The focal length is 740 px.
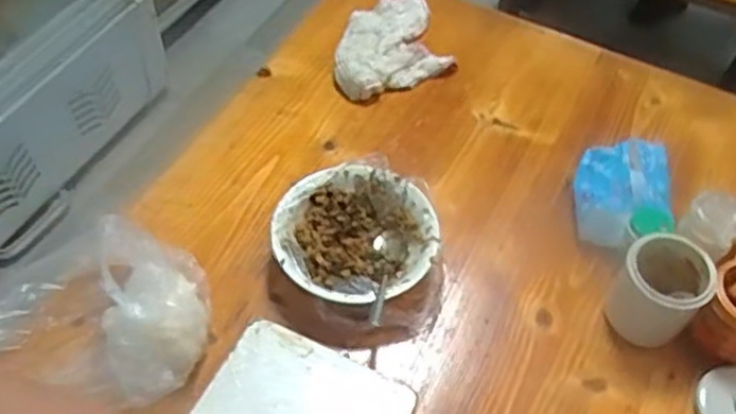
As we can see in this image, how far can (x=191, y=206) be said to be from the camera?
0.844 m

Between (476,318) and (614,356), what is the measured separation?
0.147m

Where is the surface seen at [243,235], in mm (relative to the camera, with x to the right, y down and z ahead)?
(-139, 32, 834)

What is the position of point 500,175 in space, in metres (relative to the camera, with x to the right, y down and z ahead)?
(0.162, -0.038, 0.898)

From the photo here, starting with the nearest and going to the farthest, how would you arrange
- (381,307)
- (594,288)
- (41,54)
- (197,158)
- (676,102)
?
(381,307) → (594,288) → (197,158) → (676,102) → (41,54)

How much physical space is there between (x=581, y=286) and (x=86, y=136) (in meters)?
1.162

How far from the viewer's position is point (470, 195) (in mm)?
881

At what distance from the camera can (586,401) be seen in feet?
2.374

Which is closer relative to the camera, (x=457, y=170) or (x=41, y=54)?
(x=457, y=170)

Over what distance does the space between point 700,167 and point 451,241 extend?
1.135 ft

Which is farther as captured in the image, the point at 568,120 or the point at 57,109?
the point at 57,109

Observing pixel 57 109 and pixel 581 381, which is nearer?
pixel 581 381

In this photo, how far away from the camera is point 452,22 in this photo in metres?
1.069

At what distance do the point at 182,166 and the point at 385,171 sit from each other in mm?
245

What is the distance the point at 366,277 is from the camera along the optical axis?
74.7cm

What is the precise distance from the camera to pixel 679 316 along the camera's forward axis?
0.744m

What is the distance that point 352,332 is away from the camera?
0.749 meters

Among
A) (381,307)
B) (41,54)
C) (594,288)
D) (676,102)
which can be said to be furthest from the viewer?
(41,54)

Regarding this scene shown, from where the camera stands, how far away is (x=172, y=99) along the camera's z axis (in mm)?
1965

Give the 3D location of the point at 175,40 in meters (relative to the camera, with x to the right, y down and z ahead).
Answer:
(-0.498, -0.430, 1.946)

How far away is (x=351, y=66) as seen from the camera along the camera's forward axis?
3.171 ft

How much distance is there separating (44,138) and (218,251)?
827 millimetres

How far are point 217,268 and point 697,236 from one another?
50.1cm
